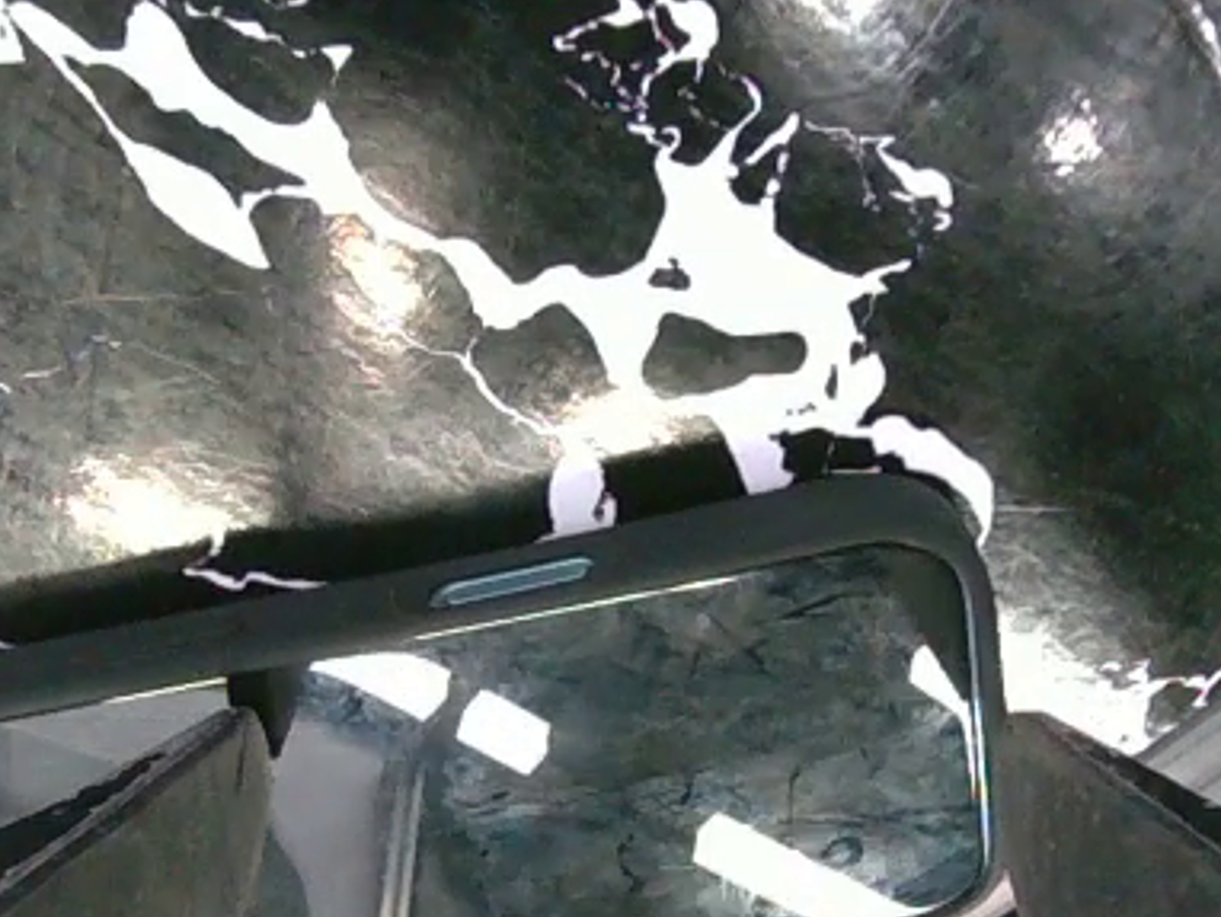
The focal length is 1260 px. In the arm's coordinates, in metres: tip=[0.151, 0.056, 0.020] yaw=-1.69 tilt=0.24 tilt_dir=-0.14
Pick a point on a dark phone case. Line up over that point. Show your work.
Dark phone case: pixel (282, 631)
Where the gripper would land: (630, 718)
Offset right in the picture ≈ -0.041 m
Offset up in the picture ≈ 0.013 m
Picture right, in the arm's axes = (cos(yaw), sin(yaw)) = (cos(-1.69), sin(-1.69)) = (-0.119, -0.993)
Picture up, in the arm's axes = (-sin(yaw), cos(yaw)) = (0.993, -0.119)
Move = offset right × picture right + offset up × picture up = -0.041 × (-0.119, -0.993) + 0.013 × (0.993, -0.119) = (0.018, 0.039) m
Target = tip + move = (0.151, 0.056) + (0.018, 0.039) = (0.169, 0.095) m
Length of the move = √(0.018² + 0.039²) = 0.043 m
Lined up already (within 0.02 m)? 0.043 ≥ 0.02, so no
